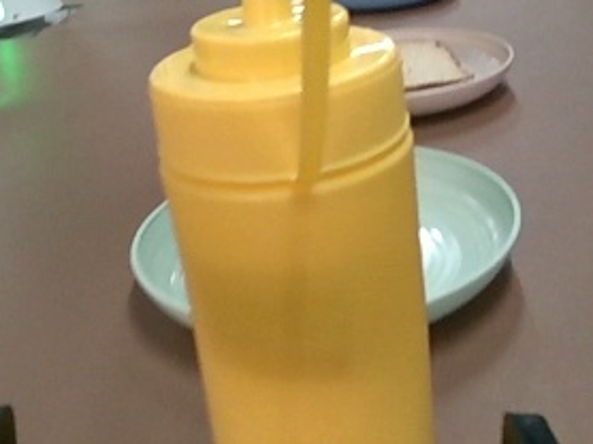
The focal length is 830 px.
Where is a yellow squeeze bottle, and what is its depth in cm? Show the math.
Pixel: (306, 319)
Edges: (181, 266), (419, 218)
Apparent size = sqrt((419 - 181)^2 + (266 - 218)^2) = 243 px
Real size: about 5.8 cm
Depth = focal length * real size / apparent size = 830 * 5.8 / 243 = 19.8 cm
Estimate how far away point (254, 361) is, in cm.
19.5
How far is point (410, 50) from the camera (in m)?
0.727
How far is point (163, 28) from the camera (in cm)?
101.9
